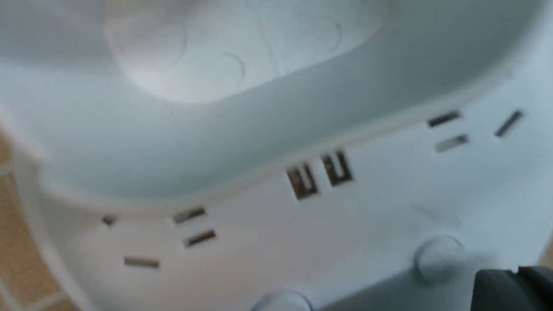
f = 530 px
- What's nearer the camera in this picture, the spot at pixel x=22, y=80 or the spot at pixel x=156, y=88?
- the spot at pixel x=22, y=80
- distance camera the plain button near x=439, y=257
Give it in millimeters.
- around 131 mm
- Is distance camera to the spot at pixel x=26, y=184 smaller than 200 mm? Write 1 for yes and 0 for no.
- 1
